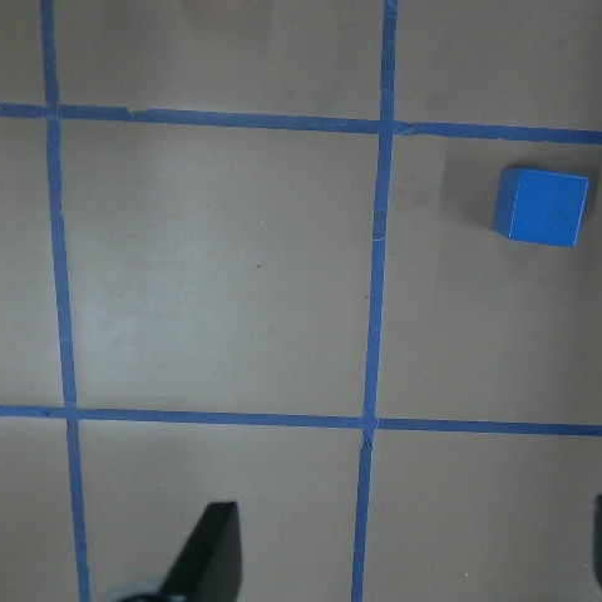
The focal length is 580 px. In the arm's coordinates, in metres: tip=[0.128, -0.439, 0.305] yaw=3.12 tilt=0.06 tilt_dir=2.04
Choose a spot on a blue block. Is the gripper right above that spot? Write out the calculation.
Blue block: at (541, 203)
Going straight down, the gripper lands at: (374, 309)
Offset right in the picture ~ 0.115 m
Offset up in the picture ~ 0.081 m
Picture right, in the arm's axes = (cos(yaw), sin(yaw)) = (cos(3.12), sin(3.12)) = (-1.000, 0.022)
Picture up, in the arm's axes = (-sin(yaw), cos(yaw)) = (-0.022, -1.000)
Move = offset right * picture right + offset up * picture up = 0.115 * (-1.000, 0.022) + 0.081 * (-0.022, -1.000) = (-0.117, -0.078) m
New position = tip + move = (0.128, -0.439) + (-0.117, -0.078) = (0.011, -0.517) m
Distance to move = sqrt((-0.117)**2 + (-0.078)**2) = 0.141 m
Lined up (within 0.02 m)? 0.141 >= 0.02, so no
